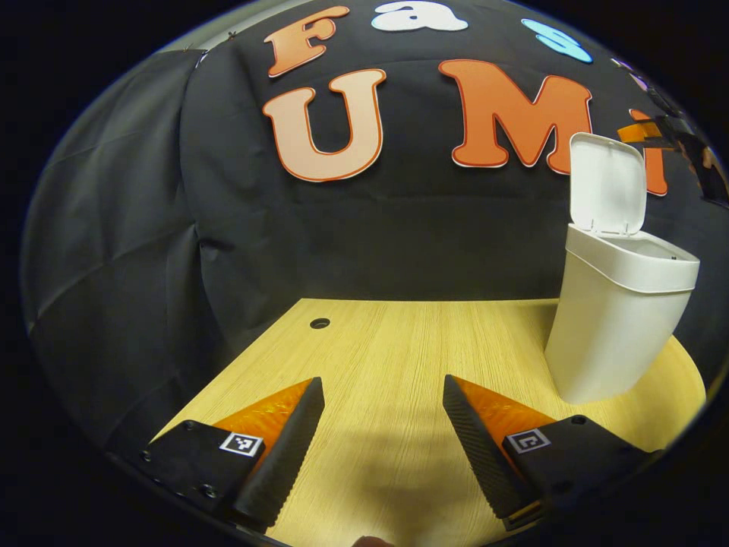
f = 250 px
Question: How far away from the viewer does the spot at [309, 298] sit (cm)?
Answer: 69 cm

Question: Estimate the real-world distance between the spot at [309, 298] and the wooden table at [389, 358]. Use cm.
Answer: 34 cm

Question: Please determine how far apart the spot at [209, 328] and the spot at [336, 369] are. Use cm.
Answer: 40 cm

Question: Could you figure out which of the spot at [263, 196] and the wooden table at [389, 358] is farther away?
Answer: the spot at [263, 196]

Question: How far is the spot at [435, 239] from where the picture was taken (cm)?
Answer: 51 cm

